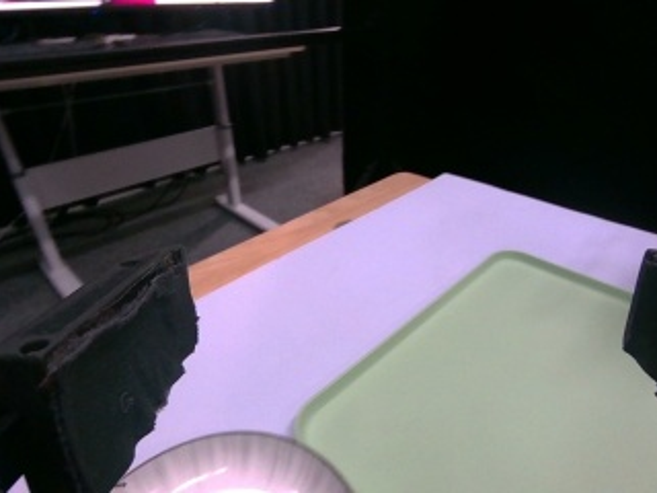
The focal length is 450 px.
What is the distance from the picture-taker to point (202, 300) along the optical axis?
51.3 cm

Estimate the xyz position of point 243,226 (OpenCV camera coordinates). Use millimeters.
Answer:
(-372, -86, 2014)

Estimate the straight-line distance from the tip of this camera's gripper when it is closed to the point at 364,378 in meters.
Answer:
0.31

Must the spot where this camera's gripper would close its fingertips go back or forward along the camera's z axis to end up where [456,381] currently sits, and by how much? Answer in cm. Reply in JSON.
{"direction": "forward", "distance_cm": 28.1}

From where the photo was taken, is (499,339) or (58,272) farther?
(58,272)

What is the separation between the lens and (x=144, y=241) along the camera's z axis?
192.6 cm

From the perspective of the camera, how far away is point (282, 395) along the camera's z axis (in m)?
0.39

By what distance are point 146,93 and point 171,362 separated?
2149 mm

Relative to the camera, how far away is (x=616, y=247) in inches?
23.00

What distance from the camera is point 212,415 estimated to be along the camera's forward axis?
0.38 metres

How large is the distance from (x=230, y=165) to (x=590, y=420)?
1.84m

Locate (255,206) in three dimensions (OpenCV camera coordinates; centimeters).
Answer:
(-34.7, -19.4, 219.6)

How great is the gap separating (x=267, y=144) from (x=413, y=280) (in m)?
2.36

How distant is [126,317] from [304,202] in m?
2.17

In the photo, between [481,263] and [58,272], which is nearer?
[481,263]

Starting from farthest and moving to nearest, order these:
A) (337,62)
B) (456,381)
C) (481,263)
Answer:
(337,62) → (481,263) → (456,381)

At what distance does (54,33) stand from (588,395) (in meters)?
1.80

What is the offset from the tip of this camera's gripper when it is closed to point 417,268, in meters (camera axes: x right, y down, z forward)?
(0.094, 0.020, 0.445)

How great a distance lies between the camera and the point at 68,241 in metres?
1.94

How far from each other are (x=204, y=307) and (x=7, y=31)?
1402 mm

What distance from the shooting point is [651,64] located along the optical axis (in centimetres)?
76.1

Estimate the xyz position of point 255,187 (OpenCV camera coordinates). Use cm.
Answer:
(-37.8, -30.8, 239.2)

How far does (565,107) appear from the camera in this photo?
0.92 m

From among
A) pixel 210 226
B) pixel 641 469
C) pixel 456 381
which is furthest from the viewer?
pixel 210 226

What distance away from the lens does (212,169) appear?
2.63 meters

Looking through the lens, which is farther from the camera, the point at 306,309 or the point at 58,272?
the point at 58,272

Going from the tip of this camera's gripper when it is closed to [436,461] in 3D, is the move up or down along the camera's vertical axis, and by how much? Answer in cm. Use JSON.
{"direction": "down", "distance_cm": 15.3}
